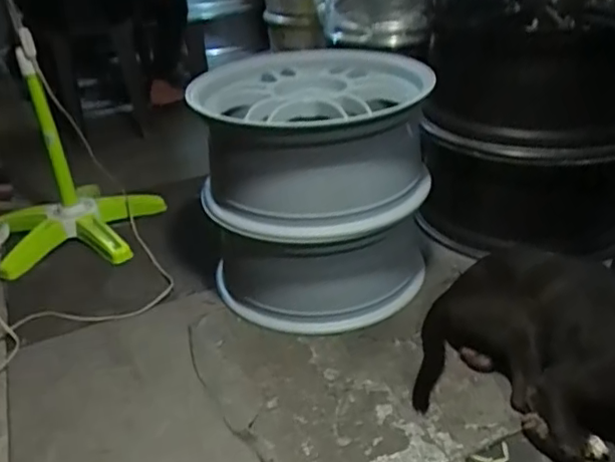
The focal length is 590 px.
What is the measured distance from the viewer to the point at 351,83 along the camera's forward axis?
1.07 meters

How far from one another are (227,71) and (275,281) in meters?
0.44

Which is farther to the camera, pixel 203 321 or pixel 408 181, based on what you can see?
pixel 203 321

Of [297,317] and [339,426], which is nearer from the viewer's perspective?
[339,426]

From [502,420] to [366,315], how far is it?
0.34 metres

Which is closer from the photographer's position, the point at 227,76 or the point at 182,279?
the point at 227,76

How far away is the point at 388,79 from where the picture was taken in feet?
3.78

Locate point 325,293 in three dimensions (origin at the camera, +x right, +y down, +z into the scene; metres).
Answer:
(0.035, 0.123, 1.148)

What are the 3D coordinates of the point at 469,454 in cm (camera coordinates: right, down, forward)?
(24.1, 33.3, 87.2)

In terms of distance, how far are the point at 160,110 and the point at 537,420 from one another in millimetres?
1777

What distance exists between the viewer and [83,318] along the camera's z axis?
1274 millimetres

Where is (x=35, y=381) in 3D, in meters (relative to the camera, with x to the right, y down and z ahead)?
(-0.508, 0.280, 1.093)

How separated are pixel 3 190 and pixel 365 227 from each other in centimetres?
131.0

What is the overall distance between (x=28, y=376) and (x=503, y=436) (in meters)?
0.85

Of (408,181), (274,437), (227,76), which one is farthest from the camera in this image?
(227,76)

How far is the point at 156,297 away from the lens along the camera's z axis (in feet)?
4.19

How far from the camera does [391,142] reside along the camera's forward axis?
1.02 m

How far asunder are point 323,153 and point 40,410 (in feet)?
2.20

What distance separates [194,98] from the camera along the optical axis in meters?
1.07

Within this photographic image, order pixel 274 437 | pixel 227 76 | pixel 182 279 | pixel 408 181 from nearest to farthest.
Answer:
1. pixel 274 437
2. pixel 408 181
3. pixel 227 76
4. pixel 182 279

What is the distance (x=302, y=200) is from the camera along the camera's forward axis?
3.359 ft

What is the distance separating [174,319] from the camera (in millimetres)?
1232

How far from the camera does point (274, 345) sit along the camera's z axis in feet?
3.65
